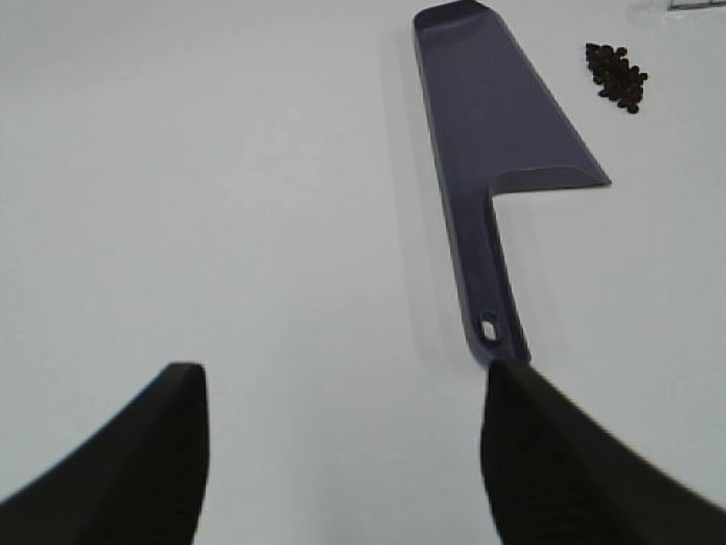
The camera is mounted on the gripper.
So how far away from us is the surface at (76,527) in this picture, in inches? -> 2.8 in.
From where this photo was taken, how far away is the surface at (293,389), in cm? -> 40.2 cm.
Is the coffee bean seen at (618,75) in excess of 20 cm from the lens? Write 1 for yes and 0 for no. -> 1
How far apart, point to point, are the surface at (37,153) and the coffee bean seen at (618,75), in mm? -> 439 mm.
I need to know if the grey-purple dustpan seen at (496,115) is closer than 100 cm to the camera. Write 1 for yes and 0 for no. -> 1
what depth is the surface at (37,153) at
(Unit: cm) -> 51.2 cm.
